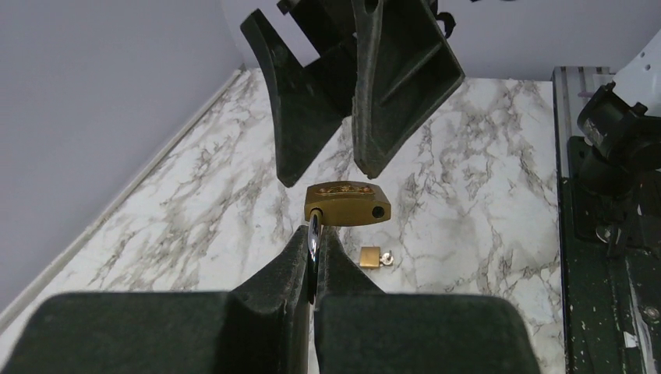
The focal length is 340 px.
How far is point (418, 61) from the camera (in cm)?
17.5
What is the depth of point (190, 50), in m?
0.758
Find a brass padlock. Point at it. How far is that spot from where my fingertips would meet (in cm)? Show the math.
Where the fingertips would meet: pixel (317, 233), depth ≈ 14.9 cm
Brass padlock: pixel (350, 202), depth ≈ 14.1 cm
Ahead = object depth - fingertip depth = 14.1 - 14.9 = -0.8 cm
Right of the fingertips ≈ 1.4 cm
Down from the fingertips ≈ -1.4 cm
Distance = √(ahead² + right² + down²) = √((-0.8)² + 1.4² + (-1.4)²) = 2.1 cm
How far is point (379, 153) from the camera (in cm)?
16.5
